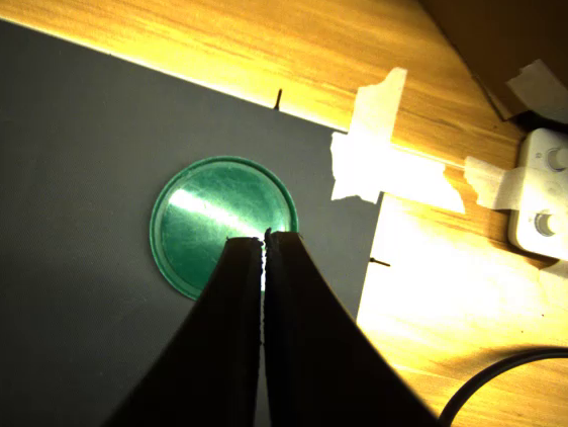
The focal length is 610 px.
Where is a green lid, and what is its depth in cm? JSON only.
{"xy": [221, 198], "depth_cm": 28.0}
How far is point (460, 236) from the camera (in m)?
0.300
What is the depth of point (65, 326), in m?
0.271
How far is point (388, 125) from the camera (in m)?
0.298
